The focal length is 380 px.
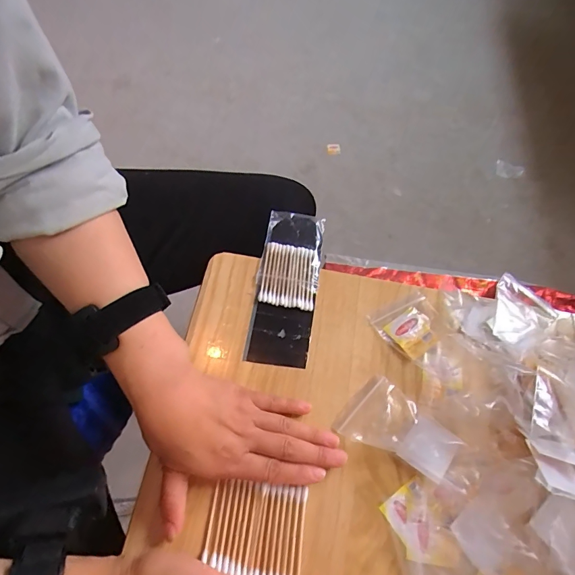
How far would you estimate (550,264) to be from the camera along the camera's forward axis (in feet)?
3.485

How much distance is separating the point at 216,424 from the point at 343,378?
0.405ft

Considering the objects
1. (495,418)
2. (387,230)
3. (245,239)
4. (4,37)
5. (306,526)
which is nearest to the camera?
(4,37)

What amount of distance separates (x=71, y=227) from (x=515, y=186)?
1298 mm

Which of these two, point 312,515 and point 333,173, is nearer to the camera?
point 312,515

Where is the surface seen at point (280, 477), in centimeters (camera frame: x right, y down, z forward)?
(-0.6, 15.0, 30.0)

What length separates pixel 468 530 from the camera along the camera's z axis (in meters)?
0.297

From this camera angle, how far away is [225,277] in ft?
1.316

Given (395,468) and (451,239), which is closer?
(395,468)

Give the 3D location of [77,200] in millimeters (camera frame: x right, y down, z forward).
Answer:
(-143, -59, 258)

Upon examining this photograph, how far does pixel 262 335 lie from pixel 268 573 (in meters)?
0.189

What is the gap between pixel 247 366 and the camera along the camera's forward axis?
0.357m

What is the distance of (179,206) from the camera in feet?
1.789

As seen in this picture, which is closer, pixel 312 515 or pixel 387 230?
pixel 312 515

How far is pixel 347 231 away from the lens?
1.103 metres

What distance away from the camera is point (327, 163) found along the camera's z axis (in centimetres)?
121.2

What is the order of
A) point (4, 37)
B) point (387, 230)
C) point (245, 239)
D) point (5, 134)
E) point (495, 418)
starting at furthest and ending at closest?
point (387, 230) > point (245, 239) > point (495, 418) > point (5, 134) > point (4, 37)

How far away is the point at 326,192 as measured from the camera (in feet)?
3.747

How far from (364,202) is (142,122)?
0.784 m

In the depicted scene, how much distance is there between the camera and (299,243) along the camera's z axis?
0.418 meters

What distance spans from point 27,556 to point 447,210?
3.910ft

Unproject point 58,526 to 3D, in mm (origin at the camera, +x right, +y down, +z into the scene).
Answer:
(-143, 150, 238)

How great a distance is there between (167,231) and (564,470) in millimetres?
529
